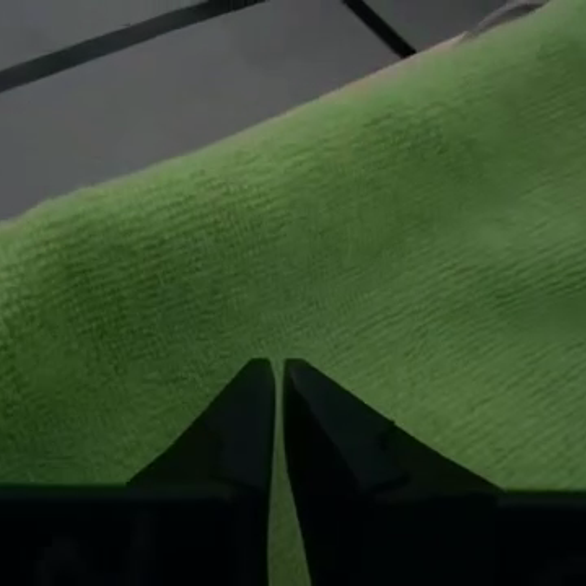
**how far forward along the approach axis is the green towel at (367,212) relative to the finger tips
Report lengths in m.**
0.028 metres

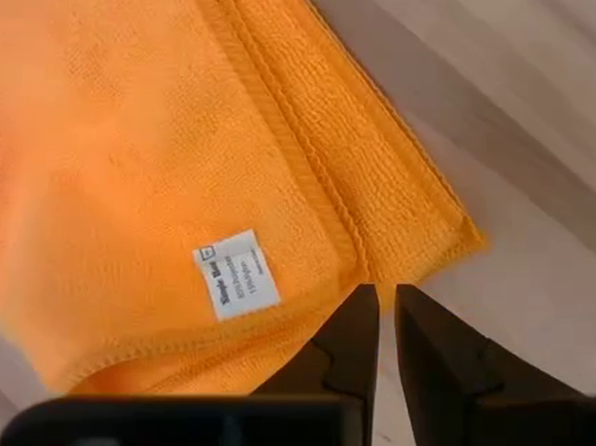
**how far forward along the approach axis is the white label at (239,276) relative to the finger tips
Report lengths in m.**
0.031 metres

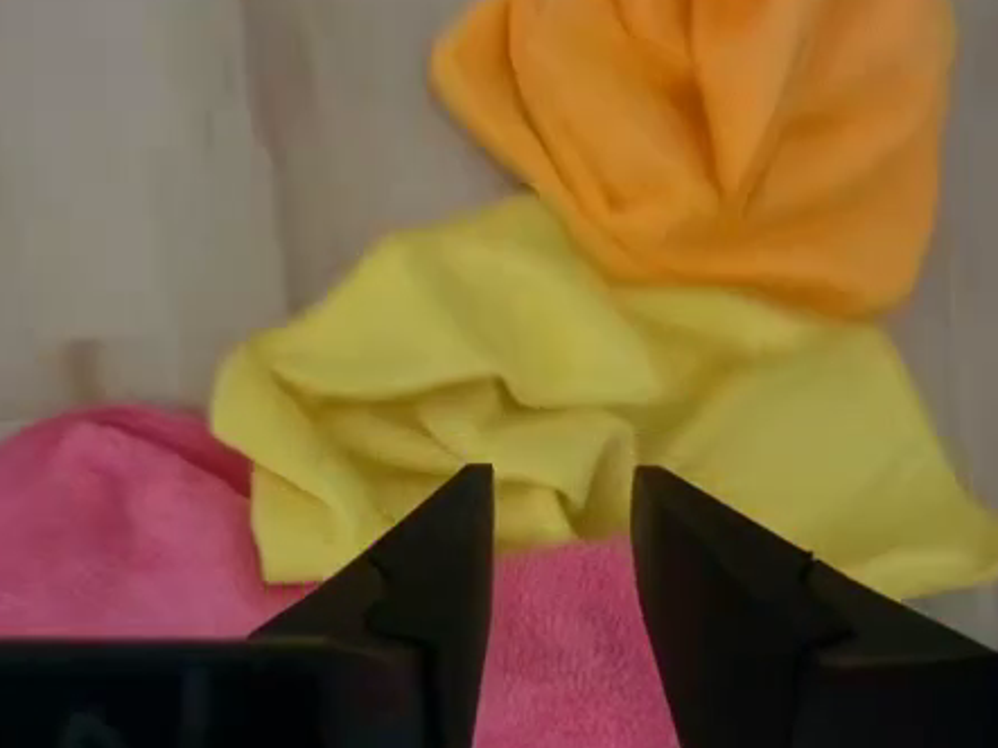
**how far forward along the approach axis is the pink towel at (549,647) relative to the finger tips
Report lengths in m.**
0.085 metres

